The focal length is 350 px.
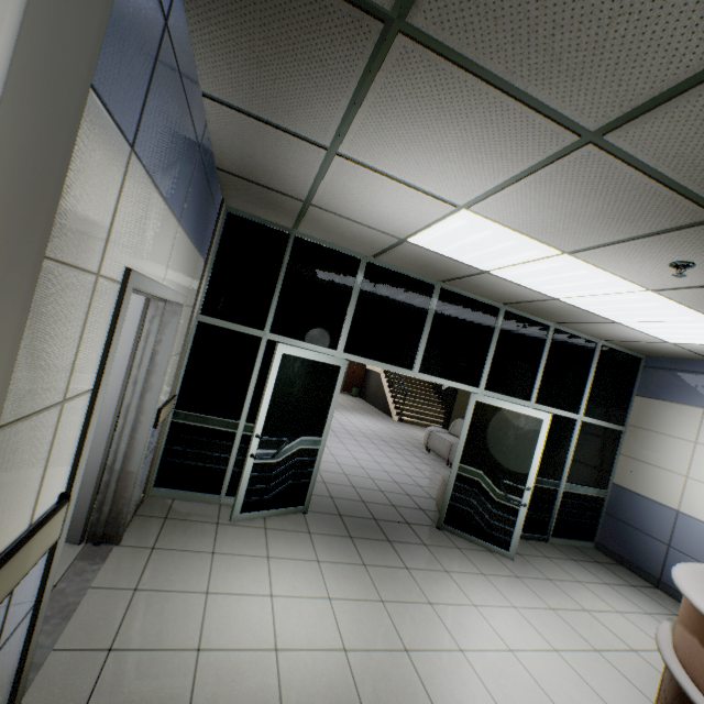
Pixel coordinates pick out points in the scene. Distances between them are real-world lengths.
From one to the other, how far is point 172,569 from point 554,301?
4.74 m

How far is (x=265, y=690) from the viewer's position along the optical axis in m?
2.10

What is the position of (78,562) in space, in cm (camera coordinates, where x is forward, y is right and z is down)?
(266, -207, 159)

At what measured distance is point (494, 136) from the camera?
175 centimetres

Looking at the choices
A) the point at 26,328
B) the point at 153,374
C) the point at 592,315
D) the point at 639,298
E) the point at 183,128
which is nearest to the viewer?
the point at 26,328

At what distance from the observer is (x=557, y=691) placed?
8.74 feet

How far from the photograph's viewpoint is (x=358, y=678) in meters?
2.34

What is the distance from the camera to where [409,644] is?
2.74 m

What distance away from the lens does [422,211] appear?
9.07 feet

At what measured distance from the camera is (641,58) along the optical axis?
120cm

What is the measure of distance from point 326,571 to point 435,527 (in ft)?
7.18

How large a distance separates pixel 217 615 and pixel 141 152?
293cm

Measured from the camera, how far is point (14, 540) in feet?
4.11

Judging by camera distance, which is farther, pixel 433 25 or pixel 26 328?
pixel 433 25

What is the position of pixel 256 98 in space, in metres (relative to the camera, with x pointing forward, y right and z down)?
(1.94, -0.52, -1.39)

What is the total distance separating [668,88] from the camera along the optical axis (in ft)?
4.18

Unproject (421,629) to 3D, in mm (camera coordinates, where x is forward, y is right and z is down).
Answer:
(2930, 581, 2312)

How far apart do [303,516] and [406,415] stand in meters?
10.1

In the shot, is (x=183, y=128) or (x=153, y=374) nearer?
(x=183, y=128)

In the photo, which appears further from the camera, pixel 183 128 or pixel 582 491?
pixel 582 491

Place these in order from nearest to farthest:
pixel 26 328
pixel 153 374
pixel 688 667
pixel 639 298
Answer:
pixel 26 328
pixel 688 667
pixel 153 374
pixel 639 298

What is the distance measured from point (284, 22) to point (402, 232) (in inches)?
80.3

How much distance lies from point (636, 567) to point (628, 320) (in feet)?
12.6
